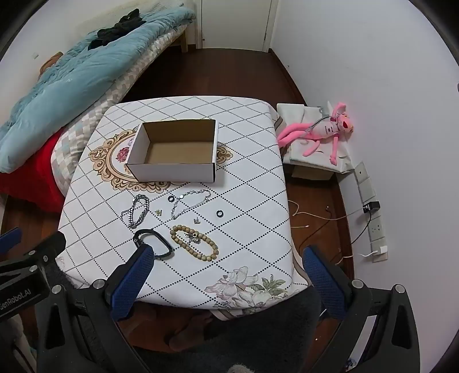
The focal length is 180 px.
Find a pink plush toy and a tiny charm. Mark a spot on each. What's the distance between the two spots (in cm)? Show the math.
Pink plush toy: pixel (338, 123), depth ~ 63.8 cm
Tiny charm: pixel (193, 235), depth ~ 30.7 cm
Gap in the image plane ~ 68.3 cm
Depth gap = 63.8 - 30.7 = 33.1 cm
Total distance = sqrt(gap in the image plane**2 + depth gap**2) = sqrt(68.3**2 + 33.1**2) = 75.9 cm
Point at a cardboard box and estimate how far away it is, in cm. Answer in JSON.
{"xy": [168, 150], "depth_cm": 38.9}
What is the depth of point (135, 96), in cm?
113.4
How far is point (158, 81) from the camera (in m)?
1.238
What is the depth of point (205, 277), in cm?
28.4
